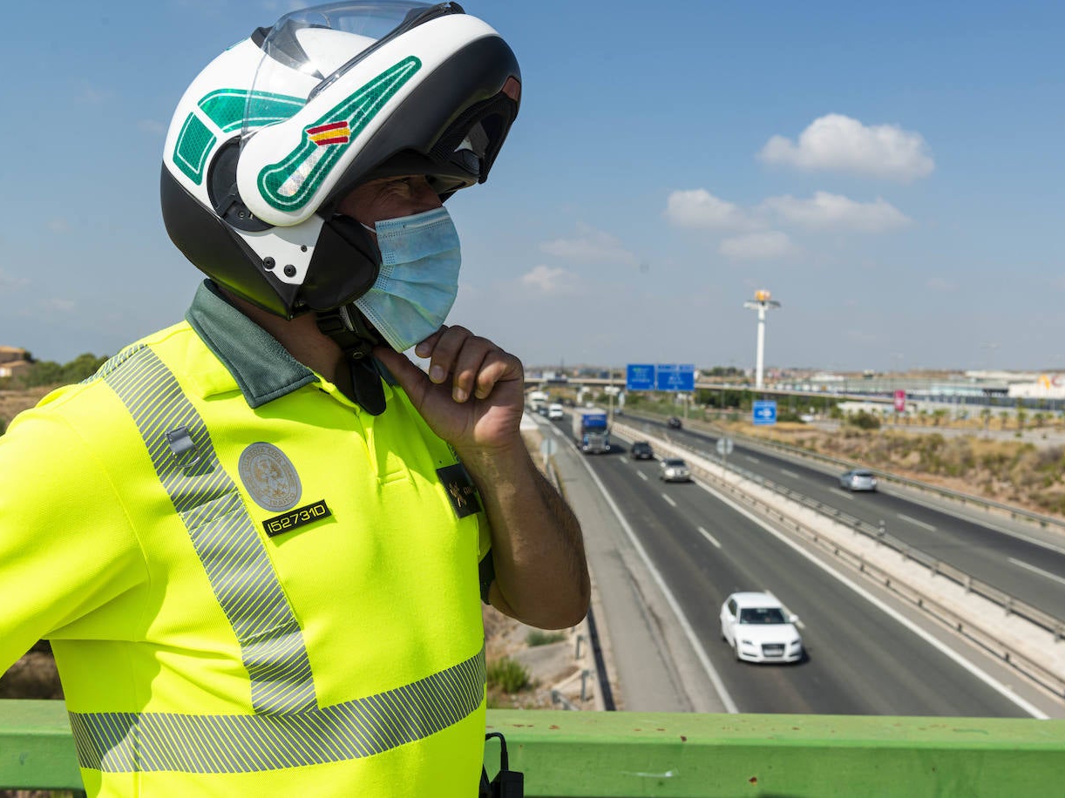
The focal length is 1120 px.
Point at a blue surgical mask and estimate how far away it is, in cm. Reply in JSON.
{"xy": [413, 277], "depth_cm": 106.8}
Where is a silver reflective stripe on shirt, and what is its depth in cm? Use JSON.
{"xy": [278, 730], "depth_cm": 100.6}
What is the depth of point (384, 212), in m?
1.064
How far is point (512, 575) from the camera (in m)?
1.105
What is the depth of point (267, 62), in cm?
105.0
